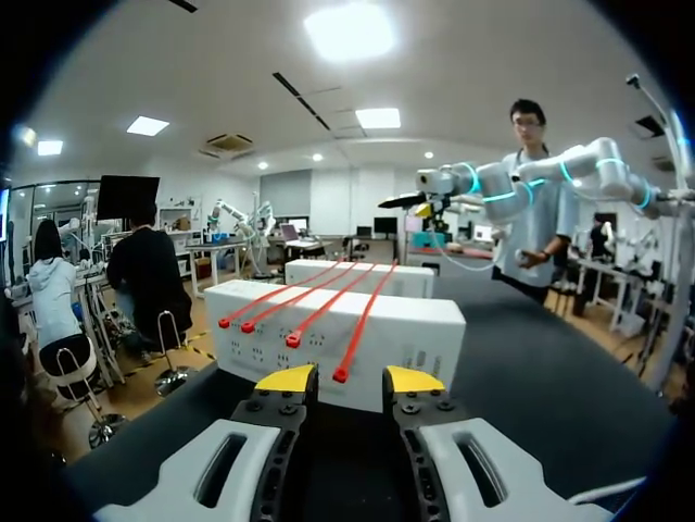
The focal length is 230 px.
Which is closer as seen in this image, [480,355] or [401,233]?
[480,355]

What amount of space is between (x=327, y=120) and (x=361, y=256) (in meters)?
2.58

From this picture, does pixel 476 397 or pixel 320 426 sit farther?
pixel 476 397

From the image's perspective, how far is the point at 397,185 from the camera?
4767mm

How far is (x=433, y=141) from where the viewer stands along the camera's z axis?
3.36 meters

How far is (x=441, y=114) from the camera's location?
2523mm

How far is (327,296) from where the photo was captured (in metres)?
0.23

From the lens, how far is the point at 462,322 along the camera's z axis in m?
0.17

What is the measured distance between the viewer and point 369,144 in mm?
3702

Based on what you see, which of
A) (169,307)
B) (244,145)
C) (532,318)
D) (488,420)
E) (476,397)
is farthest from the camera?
(244,145)

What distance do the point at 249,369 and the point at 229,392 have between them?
1.54 inches

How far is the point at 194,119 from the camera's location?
2.16 metres

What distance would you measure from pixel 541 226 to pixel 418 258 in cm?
121.5

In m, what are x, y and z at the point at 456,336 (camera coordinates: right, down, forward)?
(0.086, 0.056, 0.171)

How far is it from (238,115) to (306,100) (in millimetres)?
1032

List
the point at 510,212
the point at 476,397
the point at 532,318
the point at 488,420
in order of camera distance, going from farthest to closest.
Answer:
the point at 510,212 > the point at 532,318 > the point at 476,397 > the point at 488,420

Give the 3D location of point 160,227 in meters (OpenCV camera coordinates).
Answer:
(-3.639, -0.777, 3.175)

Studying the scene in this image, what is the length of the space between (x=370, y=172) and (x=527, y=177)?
4.58 metres

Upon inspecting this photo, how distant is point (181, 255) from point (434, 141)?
531.0cm

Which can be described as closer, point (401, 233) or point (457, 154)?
point (457, 154)

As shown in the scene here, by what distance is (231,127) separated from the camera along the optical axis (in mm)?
2740

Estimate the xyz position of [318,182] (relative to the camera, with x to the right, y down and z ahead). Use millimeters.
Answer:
(-807, -2066, 5185)

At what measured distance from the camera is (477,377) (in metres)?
0.25
